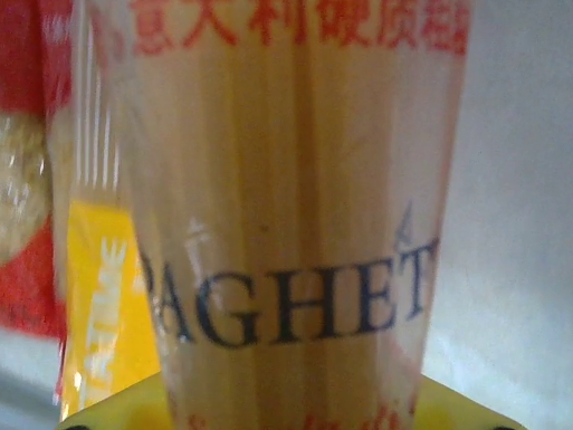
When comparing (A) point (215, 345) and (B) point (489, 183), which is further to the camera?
(B) point (489, 183)

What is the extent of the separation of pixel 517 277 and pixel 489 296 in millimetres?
17

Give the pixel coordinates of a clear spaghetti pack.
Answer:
[289, 226]

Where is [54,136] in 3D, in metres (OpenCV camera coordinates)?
(-0.125, -0.042, 0.234)

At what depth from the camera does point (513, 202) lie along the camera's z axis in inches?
8.52

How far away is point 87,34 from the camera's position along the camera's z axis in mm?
197

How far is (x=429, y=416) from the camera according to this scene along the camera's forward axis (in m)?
0.065

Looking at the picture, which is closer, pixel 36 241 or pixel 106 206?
pixel 106 206

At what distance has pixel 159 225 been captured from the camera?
5.3 centimetres

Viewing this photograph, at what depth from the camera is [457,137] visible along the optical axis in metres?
0.217

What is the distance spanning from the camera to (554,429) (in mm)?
229

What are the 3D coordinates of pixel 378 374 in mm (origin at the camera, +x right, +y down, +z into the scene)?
(12, 20, 55)

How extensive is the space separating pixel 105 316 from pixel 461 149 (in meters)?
0.191

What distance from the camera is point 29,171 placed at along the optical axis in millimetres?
247

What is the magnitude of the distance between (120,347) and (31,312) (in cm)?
9.8

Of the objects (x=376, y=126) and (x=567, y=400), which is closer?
(x=376, y=126)

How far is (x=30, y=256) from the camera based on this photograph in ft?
0.839
